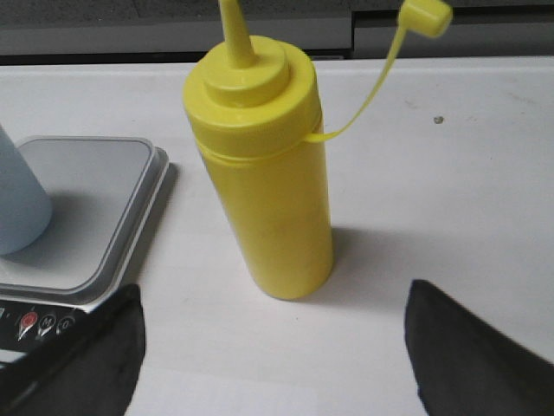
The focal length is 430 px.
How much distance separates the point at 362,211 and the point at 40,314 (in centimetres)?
24.2

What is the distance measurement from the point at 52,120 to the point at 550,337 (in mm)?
486

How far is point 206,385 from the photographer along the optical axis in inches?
10.61

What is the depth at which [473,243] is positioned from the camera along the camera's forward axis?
11.92 inches

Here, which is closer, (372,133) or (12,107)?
(372,133)

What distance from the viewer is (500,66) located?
41.2 cm

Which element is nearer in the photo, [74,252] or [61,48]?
[74,252]

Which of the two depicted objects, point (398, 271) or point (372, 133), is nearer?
point (398, 271)

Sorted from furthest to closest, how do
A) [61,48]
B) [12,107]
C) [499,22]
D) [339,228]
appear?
[61,48] → [12,107] → [499,22] → [339,228]

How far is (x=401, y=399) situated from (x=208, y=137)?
18.7 cm

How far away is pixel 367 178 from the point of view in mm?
353

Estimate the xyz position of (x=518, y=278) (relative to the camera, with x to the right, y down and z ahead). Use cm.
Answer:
(16.0, 5.3, 28.2)

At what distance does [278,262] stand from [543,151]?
243mm

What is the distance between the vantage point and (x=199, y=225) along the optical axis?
1.141 ft

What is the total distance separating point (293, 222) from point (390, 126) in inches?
8.03

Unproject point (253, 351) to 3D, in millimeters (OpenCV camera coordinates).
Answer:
(-14, 99, 278)

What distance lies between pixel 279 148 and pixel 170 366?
17.9 cm

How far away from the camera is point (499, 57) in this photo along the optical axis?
0.419m

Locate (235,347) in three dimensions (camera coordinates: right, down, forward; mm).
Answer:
(-26, 98, 281)

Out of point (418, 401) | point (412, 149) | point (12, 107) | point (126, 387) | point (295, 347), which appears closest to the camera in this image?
point (126, 387)

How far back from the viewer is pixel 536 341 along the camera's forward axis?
0.844 feet

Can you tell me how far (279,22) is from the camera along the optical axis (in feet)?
1.460

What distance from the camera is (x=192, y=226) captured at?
0.348 m
